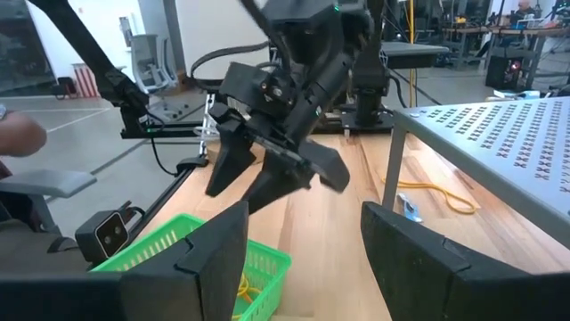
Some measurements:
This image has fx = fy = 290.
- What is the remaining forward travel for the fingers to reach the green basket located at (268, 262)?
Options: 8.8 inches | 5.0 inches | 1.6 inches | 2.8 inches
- 5.0 inches
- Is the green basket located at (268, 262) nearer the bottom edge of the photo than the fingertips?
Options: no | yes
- yes
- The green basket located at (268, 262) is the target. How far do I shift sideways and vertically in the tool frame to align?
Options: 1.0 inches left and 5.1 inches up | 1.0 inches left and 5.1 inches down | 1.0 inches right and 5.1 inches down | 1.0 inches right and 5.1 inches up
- 1.0 inches left and 5.1 inches down
